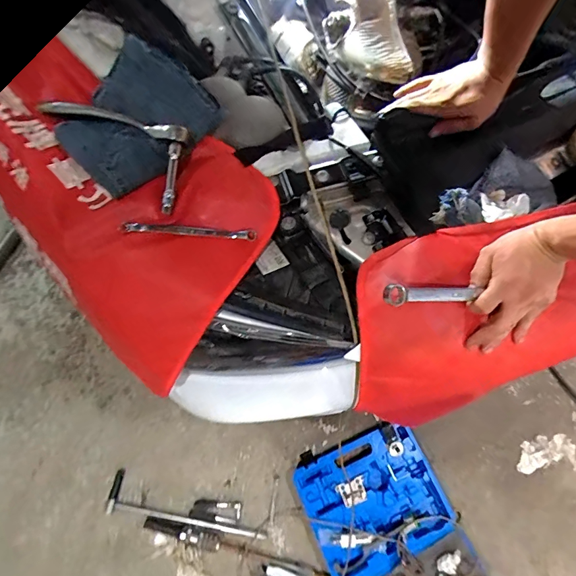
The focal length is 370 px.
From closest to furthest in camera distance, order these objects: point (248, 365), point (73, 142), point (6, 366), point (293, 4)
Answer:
1. point (73, 142)
2. point (248, 365)
3. point (293, 4)
4. point (6, 366)

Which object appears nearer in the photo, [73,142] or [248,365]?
[73,142]

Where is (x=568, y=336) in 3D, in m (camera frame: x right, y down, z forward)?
(0.392, 0.068, 0.512)

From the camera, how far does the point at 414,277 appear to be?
468mm

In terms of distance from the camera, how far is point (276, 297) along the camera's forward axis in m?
0.502

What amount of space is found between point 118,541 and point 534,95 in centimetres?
147.6

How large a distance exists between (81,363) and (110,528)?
530mm

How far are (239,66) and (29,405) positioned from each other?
4.112ft

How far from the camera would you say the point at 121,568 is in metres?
1.085

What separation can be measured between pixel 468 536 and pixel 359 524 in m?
0.330

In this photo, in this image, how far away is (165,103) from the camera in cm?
68.0

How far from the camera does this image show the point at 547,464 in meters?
1.213

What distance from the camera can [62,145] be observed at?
49.2cm

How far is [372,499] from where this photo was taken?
1117 millimetres

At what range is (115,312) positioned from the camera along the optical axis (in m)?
0.507

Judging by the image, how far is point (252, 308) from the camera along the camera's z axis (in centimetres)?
47.1

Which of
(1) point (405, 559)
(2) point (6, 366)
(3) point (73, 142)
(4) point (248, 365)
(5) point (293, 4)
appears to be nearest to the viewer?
(3) point (73, 142)

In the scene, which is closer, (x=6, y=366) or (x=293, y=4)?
(x=293, y=4)

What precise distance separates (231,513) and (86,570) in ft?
1.467

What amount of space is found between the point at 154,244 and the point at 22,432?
3.745 ft

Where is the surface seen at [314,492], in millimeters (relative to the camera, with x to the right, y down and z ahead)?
(80, 626, 1122)

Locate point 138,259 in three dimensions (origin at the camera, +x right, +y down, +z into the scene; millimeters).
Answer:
(-189, -36, 463)
